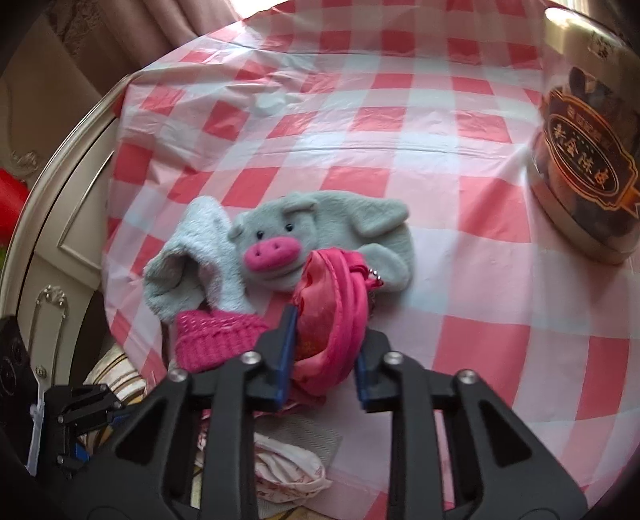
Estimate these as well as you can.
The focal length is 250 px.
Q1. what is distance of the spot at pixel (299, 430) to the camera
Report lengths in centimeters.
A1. around 11.2cm

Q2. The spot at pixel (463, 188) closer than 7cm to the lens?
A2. no

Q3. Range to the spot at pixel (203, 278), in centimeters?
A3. around 14.6cm

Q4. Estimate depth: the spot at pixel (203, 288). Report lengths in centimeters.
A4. around 15.1cm

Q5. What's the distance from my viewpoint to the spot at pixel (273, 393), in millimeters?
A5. around 69mm

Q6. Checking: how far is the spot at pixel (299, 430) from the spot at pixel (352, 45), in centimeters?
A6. around 50.3cm

